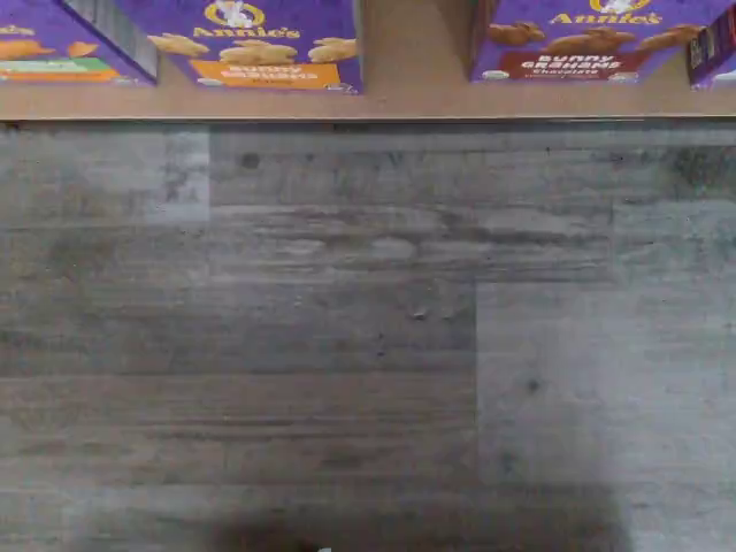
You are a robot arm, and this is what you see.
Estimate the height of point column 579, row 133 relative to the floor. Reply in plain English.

It's 0.000 m up.

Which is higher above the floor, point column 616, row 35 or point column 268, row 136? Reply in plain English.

Point column 616, row 35 is higher.

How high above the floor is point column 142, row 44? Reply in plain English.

It's 0.111 m up.

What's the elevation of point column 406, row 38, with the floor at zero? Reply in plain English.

It's 0.070 m up.

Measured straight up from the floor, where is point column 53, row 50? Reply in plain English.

Its height is 0.170 m.

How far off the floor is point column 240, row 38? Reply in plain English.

Its height is 0.204 m.

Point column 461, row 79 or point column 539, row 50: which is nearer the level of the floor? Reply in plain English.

Point column 461, row 79 is lower.

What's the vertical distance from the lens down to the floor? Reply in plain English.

It's 0.643 m up.

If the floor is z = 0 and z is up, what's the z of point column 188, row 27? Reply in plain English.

Its height is 0.220 m.

